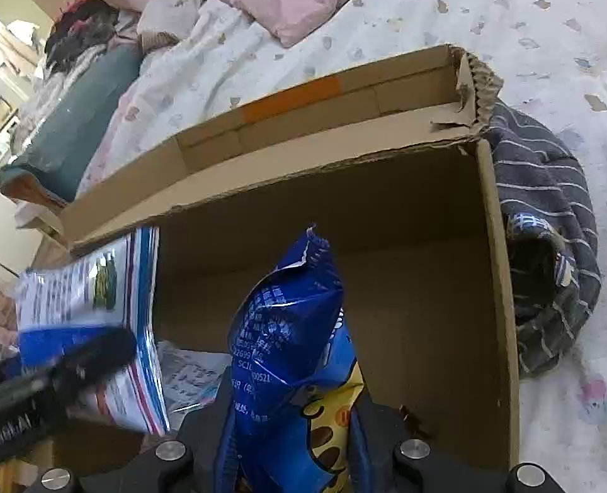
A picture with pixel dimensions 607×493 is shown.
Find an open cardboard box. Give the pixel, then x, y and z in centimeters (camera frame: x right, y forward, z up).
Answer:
[434,251], at (8.1, 23.2, -0.2)

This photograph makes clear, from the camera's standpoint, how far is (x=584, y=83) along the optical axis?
0.27 metres

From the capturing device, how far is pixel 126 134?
0.50 meters

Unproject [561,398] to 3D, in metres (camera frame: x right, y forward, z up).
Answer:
(0.149, 0.173, -0.083)

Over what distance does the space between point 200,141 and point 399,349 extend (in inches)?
11.25

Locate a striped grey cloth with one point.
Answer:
[548, 238]

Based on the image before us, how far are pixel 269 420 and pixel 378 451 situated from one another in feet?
0.10

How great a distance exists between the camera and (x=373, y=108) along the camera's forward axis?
1.027 feet

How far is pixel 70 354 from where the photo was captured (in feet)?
0.46

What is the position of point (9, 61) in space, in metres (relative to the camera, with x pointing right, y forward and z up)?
(-2.172, 2.050, 1.460)

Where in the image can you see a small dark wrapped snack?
(412, 415)

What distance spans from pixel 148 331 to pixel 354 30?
53.0 centimetres

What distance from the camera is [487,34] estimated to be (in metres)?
0.36

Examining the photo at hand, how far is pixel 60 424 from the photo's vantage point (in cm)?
10.9

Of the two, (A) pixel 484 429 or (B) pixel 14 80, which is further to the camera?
(B) pixel 14 80

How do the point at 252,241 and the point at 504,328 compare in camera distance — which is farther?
the point at 252,241

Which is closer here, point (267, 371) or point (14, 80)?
point (267, 371)

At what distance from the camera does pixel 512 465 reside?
3.77 inches

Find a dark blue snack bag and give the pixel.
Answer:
[289, 364]

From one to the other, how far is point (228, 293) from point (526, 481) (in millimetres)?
260

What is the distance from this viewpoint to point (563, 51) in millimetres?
296
